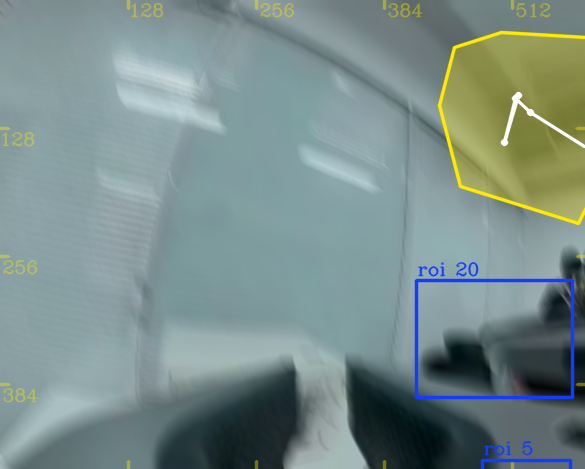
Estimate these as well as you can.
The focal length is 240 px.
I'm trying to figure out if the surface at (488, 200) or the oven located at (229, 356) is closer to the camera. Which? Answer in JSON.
{"estimate": "oven located at (229, 356)"}
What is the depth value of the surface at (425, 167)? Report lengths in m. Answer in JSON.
{"estimate_m": 1.274}
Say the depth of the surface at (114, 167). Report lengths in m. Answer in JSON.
{"estimate_m": 0.660}
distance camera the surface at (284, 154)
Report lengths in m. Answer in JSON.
{"estimate_m": 0.902}
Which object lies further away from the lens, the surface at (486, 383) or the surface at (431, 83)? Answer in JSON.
{"estimate": "surface at (431, 83)"}
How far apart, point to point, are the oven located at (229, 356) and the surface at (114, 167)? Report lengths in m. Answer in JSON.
{"estimate_m": 0.643}
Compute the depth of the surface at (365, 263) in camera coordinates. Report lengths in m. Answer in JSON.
{"estimate_m": 1.000}
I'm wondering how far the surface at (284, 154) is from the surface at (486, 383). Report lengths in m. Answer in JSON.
{"estimate_m": 1.615}
